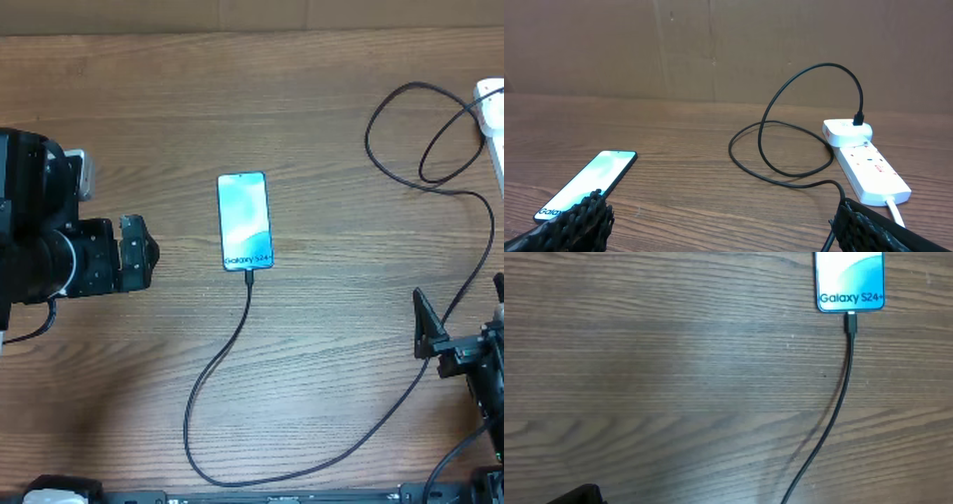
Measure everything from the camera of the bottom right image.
[request] Between point (574, 380) and point (514, 397), how far is it, in cm? Answer in a sentence.
[reply] The distance of point (514, 397) from point (574, 380) is about 5.1 centimetres.
[request] Between point (902, 266) and point (794, 405), how far is it, in cm? Answer in a sentence.
[reply] The distance of point (794, 405) from point (902, 266) is about 19.4 centimetres.
[request] Between point (527, 268) and point (680, 353), how far is it, in cm? Answer in a sentence.
[reply] The distance of point (680, 353) from point (527, 268) is about 14.9 centimetres.
[request] How far off is point (902, 266) from whoever took this picture, in cm? Answer in a sentence.
[reply] Point (902, 266) sits 37.8 centimetres from the camera.
[request] Quick one: depth of point (794, 405), in cm? Answer in a sentence.
[reply] Seen from the camera, point (794, 405) lies at a depth of 37.9 centimetres.
[request] Depth reading at point (514, 397), in cm? Answer in a sentence.
[reply] The camera sees point (514, 397) at a depth of 35.3 centimetres.
